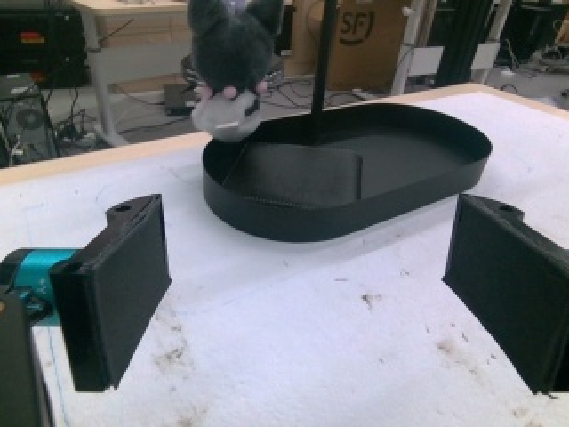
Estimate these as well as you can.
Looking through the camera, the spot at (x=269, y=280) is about 9.8in away.
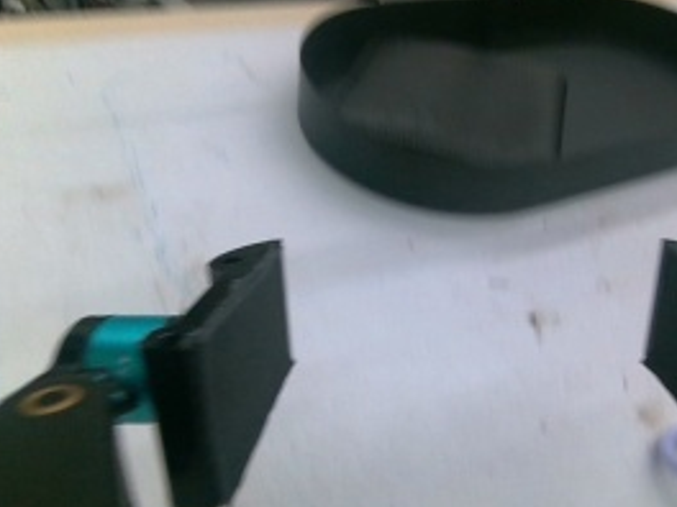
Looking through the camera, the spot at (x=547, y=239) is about 9.2in away.
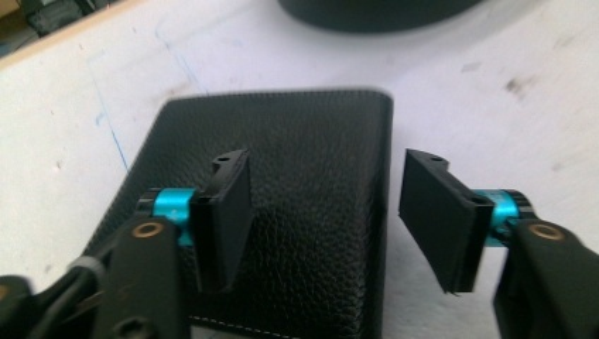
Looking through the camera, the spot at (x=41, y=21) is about 39.9in away.
